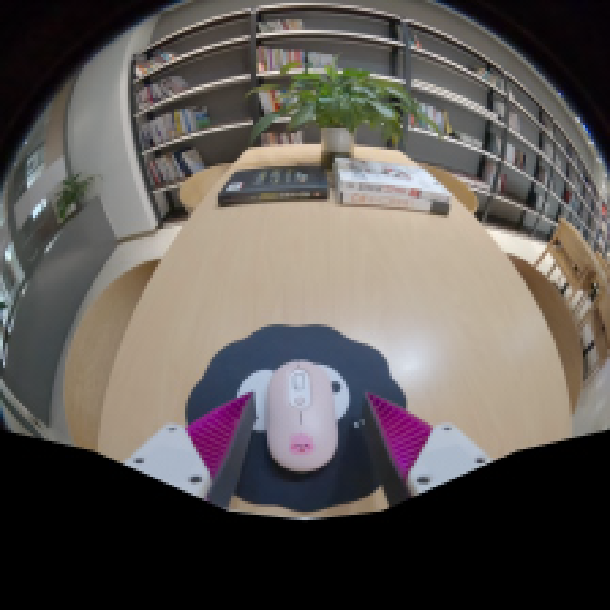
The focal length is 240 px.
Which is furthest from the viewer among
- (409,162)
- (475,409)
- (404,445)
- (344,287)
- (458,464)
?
(409,162)

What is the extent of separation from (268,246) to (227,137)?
2.00 metres

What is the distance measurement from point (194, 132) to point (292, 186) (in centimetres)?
170.2

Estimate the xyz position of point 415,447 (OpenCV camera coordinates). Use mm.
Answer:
(51, 67, 87)

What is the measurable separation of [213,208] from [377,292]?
0.41m

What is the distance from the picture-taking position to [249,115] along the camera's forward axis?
1.50m

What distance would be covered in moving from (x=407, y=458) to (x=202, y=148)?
2.44 metres

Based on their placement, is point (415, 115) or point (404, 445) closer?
point (404, 445)

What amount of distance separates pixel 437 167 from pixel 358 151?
4.762 ft

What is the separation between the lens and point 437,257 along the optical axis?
0.36 metres

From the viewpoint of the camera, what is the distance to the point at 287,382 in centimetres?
20.1

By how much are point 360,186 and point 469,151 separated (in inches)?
92.45

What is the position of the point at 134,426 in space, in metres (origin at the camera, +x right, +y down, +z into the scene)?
(-0.193, 0.138, 0.187)

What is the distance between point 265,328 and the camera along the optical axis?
0.887ft

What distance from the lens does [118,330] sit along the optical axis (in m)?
0.37

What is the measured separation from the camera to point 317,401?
18.9 cm

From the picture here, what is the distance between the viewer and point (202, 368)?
239 mm

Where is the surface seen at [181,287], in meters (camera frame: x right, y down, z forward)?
(-0.186, -0.025, 0.323)

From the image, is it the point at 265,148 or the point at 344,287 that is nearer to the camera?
the point at 344,287

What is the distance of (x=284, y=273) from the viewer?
33.2cm

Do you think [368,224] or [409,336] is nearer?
[409,336]

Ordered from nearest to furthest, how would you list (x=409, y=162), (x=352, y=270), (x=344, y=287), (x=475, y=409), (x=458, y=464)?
(x=458, y=464), (x=475, y=409), (x=344, y=287), (x=352, y=270), (x=409, y=162)

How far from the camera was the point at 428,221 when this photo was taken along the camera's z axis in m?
0.43
